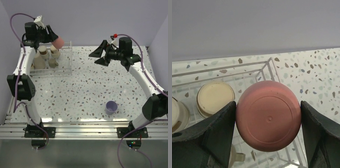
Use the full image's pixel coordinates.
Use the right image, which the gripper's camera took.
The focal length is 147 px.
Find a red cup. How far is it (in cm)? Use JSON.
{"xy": [268, 115], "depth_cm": 12.0}
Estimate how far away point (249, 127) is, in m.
0.119
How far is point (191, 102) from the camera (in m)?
0.366
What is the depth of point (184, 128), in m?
0.299
